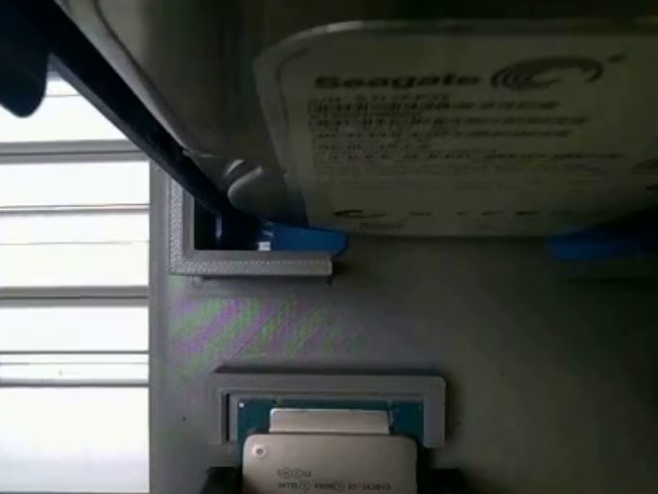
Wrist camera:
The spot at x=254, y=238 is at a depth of 15.4cm.
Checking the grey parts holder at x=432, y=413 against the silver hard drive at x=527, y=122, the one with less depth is the silver hard drive.
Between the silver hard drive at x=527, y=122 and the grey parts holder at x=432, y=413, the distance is 10.2cm.
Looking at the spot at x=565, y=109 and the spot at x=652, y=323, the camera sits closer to the spot at x=565, y=109.
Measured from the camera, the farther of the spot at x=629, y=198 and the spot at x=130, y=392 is the spot at x=130, y=392.
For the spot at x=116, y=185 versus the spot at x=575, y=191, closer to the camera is the spot at x=575, y=191.
